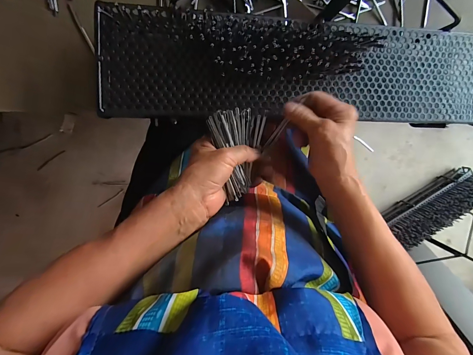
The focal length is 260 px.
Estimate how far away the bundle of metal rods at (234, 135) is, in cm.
34.6
